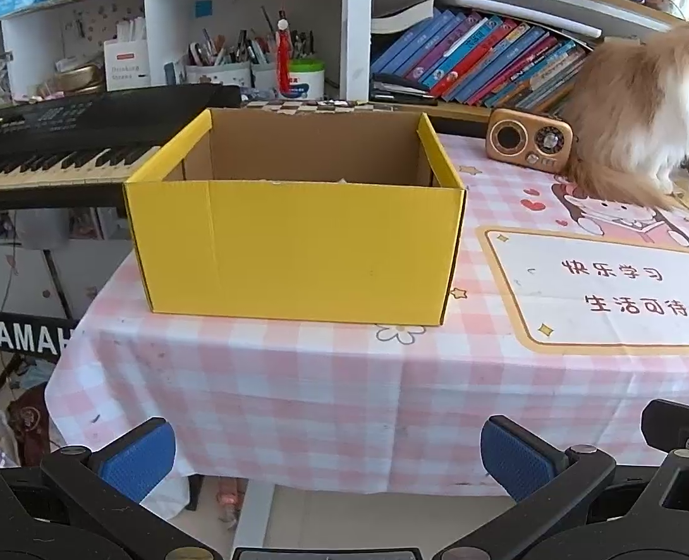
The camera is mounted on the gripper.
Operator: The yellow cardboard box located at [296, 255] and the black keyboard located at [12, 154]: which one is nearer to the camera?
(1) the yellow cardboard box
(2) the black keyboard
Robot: (1)
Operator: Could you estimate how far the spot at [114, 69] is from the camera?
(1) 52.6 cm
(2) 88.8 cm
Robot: (2)
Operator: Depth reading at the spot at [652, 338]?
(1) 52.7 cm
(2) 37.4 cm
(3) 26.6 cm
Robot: (2)
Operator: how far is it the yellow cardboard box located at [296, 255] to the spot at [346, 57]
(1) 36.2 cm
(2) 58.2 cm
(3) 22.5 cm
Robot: (2)
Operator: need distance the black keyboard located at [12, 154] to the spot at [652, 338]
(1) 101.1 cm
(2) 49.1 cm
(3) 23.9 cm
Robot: (1)
